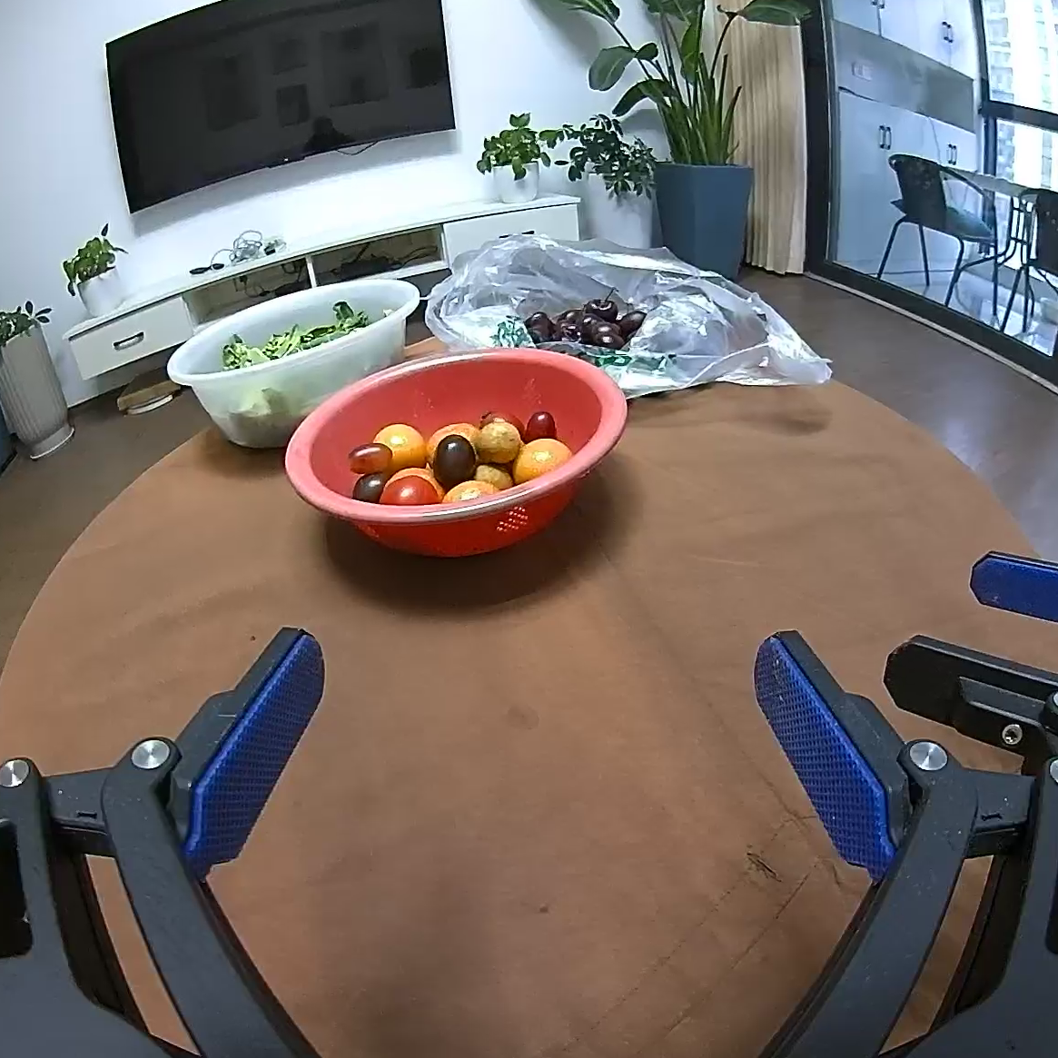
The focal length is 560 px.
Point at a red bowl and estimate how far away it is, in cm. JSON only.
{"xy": [451, 388], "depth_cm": 39.9}
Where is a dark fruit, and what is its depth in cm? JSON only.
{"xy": [456, 461], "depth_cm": 31.2}
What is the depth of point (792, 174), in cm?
216.7
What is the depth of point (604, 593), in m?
0.273
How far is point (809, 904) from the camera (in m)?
0.132
